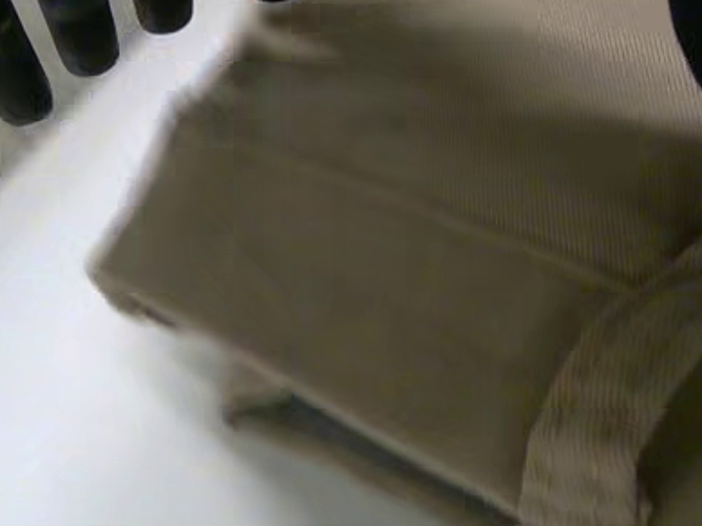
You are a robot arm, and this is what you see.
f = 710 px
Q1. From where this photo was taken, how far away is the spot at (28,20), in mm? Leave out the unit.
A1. 543

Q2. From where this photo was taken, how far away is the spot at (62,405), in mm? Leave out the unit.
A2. 330

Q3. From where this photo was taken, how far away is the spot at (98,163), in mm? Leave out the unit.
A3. 481

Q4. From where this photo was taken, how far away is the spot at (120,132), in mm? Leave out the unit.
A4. 494

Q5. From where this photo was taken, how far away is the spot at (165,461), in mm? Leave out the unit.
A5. 288

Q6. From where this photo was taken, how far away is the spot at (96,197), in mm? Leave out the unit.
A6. 450

